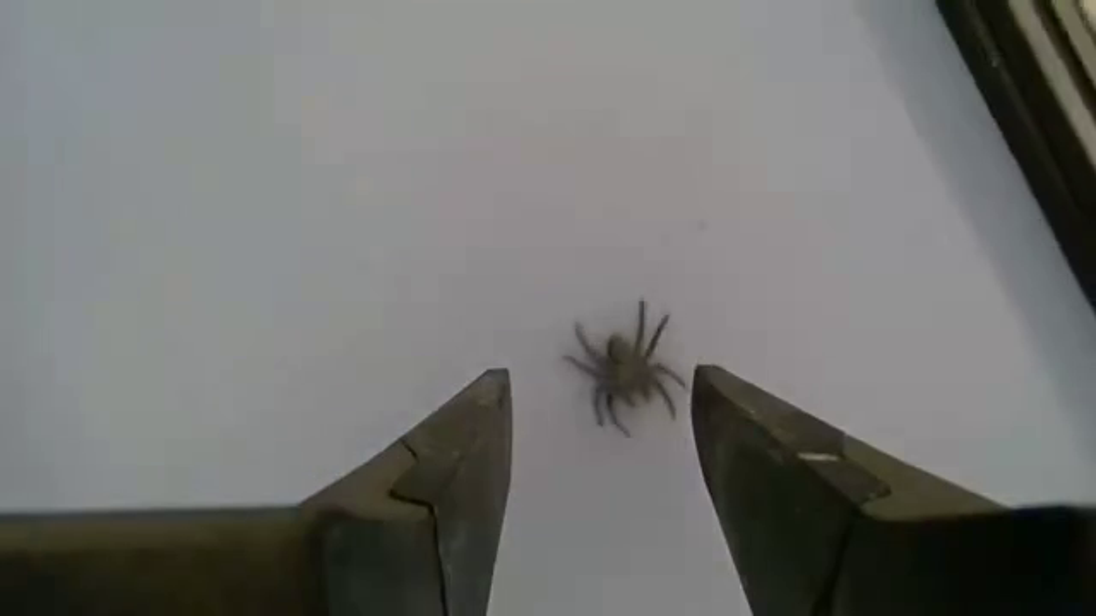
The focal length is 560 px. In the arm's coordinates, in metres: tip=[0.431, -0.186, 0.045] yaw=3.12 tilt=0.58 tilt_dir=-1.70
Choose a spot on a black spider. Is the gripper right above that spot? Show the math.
Black spider: pixel (620, 372)
Going straight down, the gripper lands at: (572, 408)
Gap right in the image: about 0.014 m
Gap up in the image: about 0.010 m
Image right, in the arm's axes = (cos(yaw), sin(yaw)) = (cos(3.12), sin(3.12)) = (-1.000, 0.022)
Image up, in the arm's axes = (-sin(yaw), cos(yaw)) = (-0.022, -1.000)
Move = gap right * image right + gap up * image up = 0.014 * (-1.000, 0.022) + 0.010 * (-0.022, -1.000) = (-0.014, -0.010) m
New position = tip + move = (0.431, -0.186) + (-0.014, -0.010) = (0.417, -0.196) m
Distance to move = sqrt((-0.014)^2 + (-0.010)^2) = 0.017 m
Lined up (within 0.02 m)? 0.017 < 0.02, so yes
